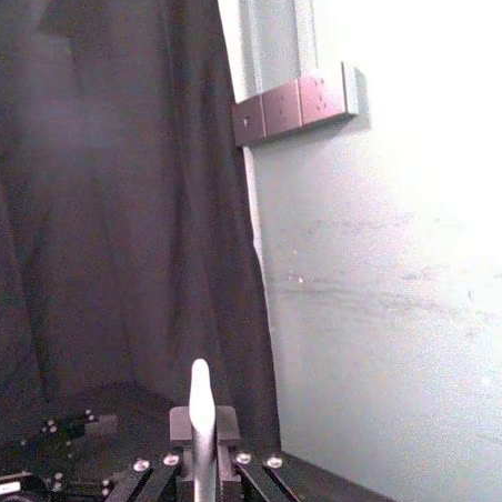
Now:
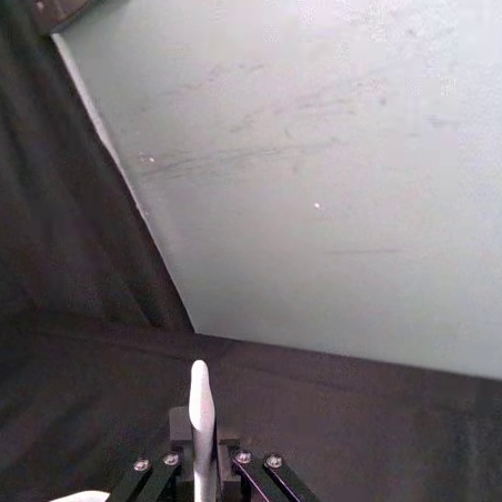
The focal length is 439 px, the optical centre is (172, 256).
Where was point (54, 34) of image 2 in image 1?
[246, 148]
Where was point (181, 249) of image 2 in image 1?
[300, 377]
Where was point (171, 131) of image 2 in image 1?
[334, 260]
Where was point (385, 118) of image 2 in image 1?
out of view
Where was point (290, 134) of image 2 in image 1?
[474, 298]
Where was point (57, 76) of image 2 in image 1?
[236, 181]
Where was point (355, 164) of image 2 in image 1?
out of view
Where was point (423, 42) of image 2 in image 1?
out of view
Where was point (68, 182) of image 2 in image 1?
[211, 276]
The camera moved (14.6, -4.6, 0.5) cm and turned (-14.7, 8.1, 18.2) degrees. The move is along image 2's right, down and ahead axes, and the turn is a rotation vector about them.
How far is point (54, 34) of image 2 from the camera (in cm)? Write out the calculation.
Match in image 1: (246, 148)
Lens distortion: small
Corrected for the turn = (246, 148) rotated by (14.7, -8.1, -18.2) degrees = (128, 11)
Parallax in x = 128 - 54 = 74 px
Pixels from centre = 128 - 172 = -44 px
Depth = (focal length * move right - pixels from centre * move ahead) / parallax = (439 * 14.6 - (-44) * 0.5) / 74 = (6409.4 - (-22)) / 74 = 6431.4 / 74 = 86.9 cm
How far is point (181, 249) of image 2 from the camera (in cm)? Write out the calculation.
Match in image 1: (300, 377)
Lens distortion: small
Corrected for the turn = (300, 377) rotated by (14.7, -8.1, -18.2) degrees = (245, 228)
Parallax in x = 245 - 181 = 64 px
Pixels from centre = 245 - 172 = 73 px
Depth = (focal length * move right - pixels from centre * move ahead) / parallax = (439 * 14.6 - 73 * 0.5) / 64 = (6409.4 - 36.5) / 64 = 6372.9 / 64 = 99.6 cm
